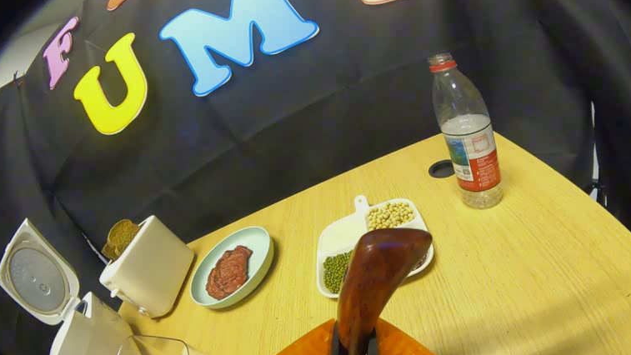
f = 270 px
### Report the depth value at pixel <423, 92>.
roughly 53.8 centimeters

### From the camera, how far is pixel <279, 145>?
roughly 63.4 centimeters

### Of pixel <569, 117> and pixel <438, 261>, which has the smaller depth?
pixel <438, 261>

